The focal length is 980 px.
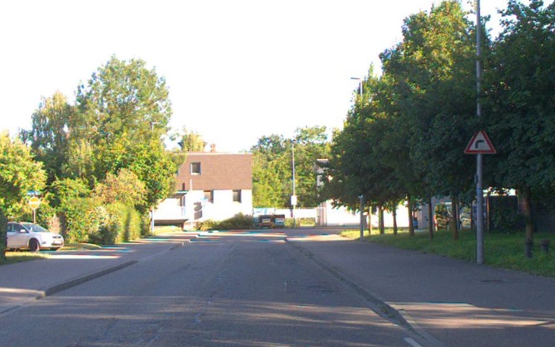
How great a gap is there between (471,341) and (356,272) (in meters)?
11.6

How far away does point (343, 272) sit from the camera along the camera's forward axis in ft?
79.3

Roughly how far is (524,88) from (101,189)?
125ft

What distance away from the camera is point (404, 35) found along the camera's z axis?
37767 mm

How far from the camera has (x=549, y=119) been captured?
25213 mm

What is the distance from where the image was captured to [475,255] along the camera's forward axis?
2768 cm

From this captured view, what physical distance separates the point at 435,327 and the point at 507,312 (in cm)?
152

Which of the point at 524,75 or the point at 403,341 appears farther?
the point at 524,75

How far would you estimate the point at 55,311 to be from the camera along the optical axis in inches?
596

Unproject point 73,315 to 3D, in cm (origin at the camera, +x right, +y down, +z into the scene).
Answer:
(-300, 199, 1447)

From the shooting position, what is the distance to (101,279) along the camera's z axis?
2293 cm

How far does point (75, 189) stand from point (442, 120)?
42.5 metres

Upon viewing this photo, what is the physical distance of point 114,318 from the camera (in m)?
13.7

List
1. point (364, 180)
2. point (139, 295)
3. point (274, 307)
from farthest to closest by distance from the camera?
point (364, 180)
point (139, 295)
point (274, 307)

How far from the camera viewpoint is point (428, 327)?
12.9 meters

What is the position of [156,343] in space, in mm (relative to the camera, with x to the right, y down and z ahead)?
(-1347, 1805, 10924)

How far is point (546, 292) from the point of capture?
16.2 meters

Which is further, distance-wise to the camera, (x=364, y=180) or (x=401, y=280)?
(x=364, y=180)

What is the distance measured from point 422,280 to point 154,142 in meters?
52.8

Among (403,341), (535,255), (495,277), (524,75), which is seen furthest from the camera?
(524,75)

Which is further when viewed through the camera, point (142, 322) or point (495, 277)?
point (495, 277)

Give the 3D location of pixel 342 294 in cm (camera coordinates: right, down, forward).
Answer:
(119, 212, 1799)

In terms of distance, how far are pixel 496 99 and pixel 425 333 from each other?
51.3ft
